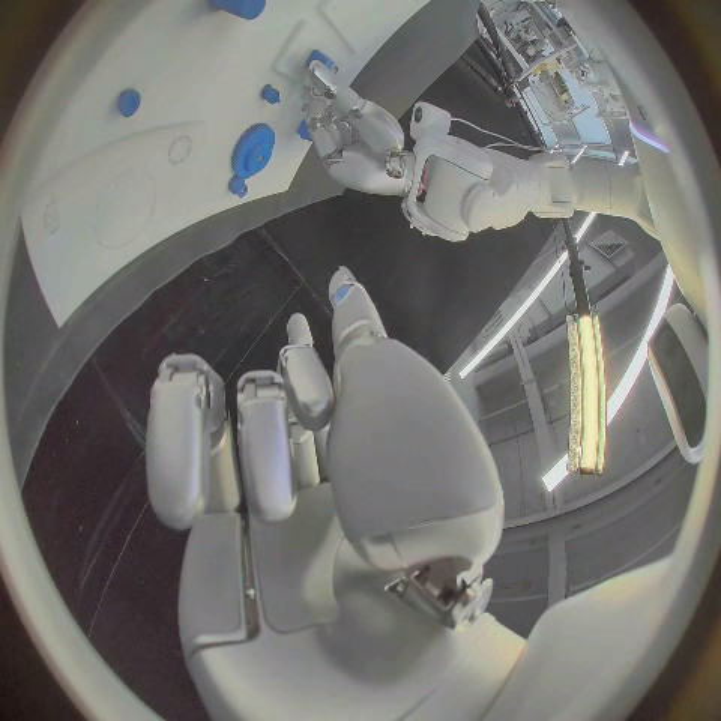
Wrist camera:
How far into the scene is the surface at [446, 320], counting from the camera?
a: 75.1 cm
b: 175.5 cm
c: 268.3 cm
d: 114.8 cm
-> d
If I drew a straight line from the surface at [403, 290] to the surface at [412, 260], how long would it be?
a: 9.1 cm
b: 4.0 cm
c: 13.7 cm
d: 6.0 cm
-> c
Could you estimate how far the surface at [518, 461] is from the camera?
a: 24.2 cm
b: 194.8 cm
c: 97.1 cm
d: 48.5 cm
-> b
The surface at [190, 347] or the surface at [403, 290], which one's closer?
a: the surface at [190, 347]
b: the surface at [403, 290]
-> a
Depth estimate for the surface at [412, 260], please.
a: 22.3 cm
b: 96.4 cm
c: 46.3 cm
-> b
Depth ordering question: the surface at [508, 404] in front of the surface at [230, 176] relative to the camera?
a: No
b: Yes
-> a
